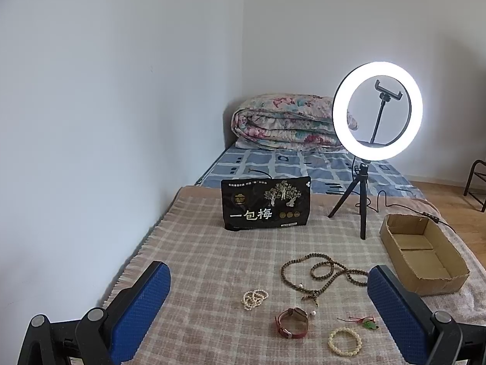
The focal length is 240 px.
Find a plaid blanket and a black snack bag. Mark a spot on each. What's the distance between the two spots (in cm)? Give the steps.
Plaid blanket: at (209, 362), depth ≈ 31.0 cm
Black snack bag: at (254, 203), depth ≈ 62.5 cm
Gap in the image plane ≈ 25.7 cm
Depth gap = 62.5 - 31.0 = 31.5 cm
Total distance = √(gap in the image plane² + depth gap²) = √(25.7² + 31.5²) = 40.7 cm
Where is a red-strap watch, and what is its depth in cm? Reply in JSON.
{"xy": [297, 313], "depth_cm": 39.1}
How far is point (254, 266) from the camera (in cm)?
52.0
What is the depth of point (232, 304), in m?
0.42
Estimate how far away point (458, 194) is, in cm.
169.5
